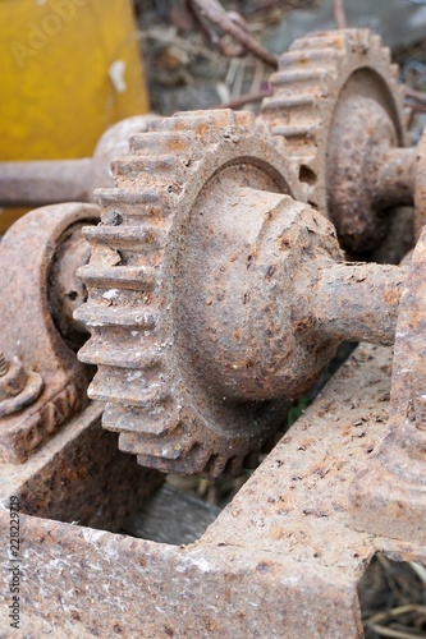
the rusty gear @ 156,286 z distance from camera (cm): 71.3
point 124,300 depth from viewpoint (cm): 72.3
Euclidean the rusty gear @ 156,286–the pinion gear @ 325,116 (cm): 28.8
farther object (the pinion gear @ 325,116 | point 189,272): pinion gear @ 325,116
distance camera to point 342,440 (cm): 73.8
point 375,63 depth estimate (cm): 103.3
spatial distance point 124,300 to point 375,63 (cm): 41.2
